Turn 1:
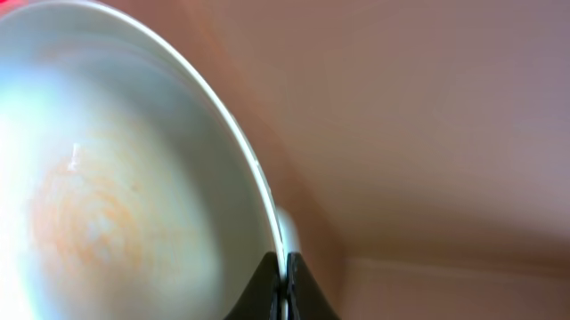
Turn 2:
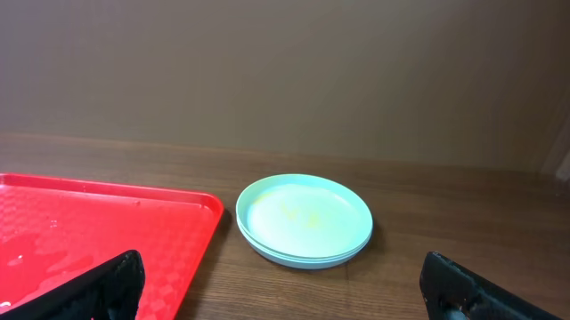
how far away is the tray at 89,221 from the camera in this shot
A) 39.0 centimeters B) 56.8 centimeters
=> A
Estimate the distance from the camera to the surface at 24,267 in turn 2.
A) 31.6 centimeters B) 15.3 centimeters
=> A
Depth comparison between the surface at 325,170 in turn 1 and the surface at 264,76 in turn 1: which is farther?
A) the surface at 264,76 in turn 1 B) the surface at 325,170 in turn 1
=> B
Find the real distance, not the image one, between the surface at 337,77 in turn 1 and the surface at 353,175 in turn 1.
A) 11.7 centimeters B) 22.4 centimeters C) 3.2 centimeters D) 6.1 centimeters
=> B
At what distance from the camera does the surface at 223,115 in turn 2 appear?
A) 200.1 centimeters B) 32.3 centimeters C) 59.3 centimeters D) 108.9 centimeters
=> C
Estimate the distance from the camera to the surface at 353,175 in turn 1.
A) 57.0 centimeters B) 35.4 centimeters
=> A
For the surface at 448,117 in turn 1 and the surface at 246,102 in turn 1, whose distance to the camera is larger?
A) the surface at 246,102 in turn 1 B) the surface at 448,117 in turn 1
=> A
